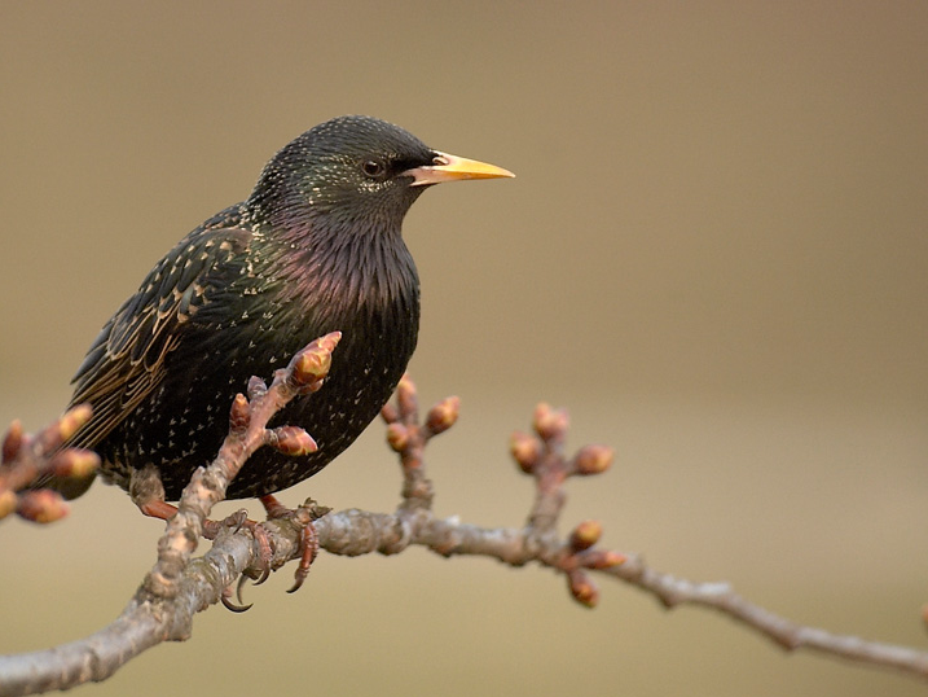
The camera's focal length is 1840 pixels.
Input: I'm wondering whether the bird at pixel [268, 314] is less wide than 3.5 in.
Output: yes
